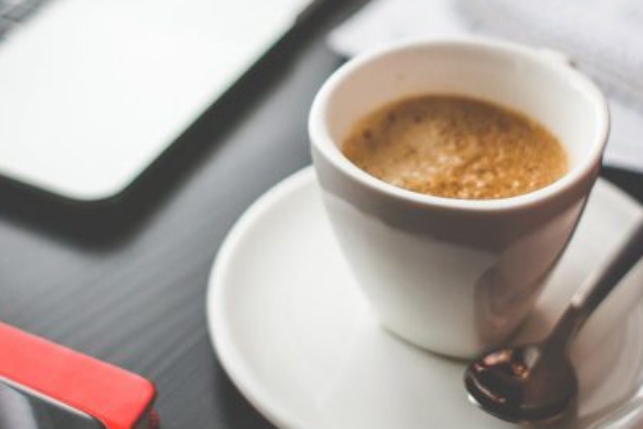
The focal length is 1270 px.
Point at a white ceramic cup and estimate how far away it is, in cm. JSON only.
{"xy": [444, 236], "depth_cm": 30.0}
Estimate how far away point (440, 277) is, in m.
0.308
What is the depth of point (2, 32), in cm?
44.4
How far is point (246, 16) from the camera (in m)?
0.459
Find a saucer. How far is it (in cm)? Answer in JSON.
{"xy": [420, 390], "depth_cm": 32.3}
